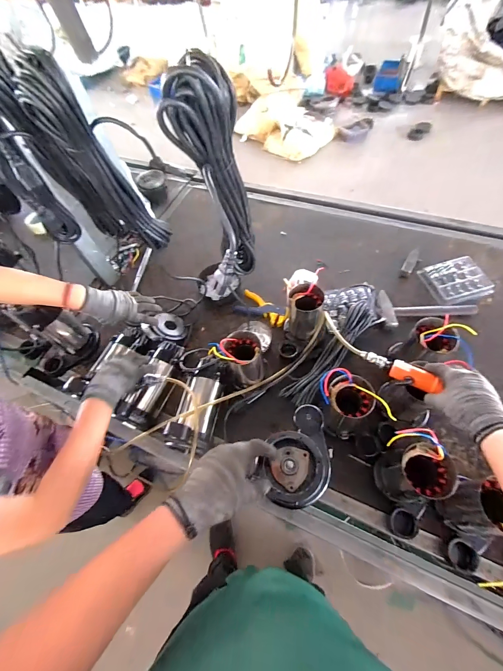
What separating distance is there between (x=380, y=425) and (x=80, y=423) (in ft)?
2.105

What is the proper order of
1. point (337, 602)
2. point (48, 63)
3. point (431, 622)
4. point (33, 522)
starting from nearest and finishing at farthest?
point (48, 63) → point (33, 522) → point (431, 622) → point (337, 602)

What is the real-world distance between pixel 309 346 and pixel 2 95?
74.0 cm

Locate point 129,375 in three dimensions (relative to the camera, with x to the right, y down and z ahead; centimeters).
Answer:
(-27.3, 8.9, 65.6)

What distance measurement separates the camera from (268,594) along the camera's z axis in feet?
1.248

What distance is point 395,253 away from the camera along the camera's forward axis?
1.037 meters

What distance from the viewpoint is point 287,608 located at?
363 millimetres

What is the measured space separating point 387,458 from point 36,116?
879mm

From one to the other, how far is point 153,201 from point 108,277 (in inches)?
17.92

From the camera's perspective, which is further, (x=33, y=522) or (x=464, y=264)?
(x=464, y=264)

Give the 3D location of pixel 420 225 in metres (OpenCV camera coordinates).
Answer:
(0.636, -0.413, 1.107)

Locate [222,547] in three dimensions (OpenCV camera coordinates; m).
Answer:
(-0.121, 0.892, 1.238)

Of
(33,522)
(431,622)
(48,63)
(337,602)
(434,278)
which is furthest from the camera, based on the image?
(337,602)

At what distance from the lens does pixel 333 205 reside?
1.141 m

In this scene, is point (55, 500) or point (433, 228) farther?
point (433, 228)

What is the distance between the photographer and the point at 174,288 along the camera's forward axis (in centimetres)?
101.3

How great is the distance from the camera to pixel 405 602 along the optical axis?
1070 mm

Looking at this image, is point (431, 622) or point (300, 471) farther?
point (431, 622)

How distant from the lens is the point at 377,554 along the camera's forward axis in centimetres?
61.4

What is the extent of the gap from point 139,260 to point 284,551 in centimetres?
134.4

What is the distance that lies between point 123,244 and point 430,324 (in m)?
1.072

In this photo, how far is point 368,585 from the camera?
3.757 feet

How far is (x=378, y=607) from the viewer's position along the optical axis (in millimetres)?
1109
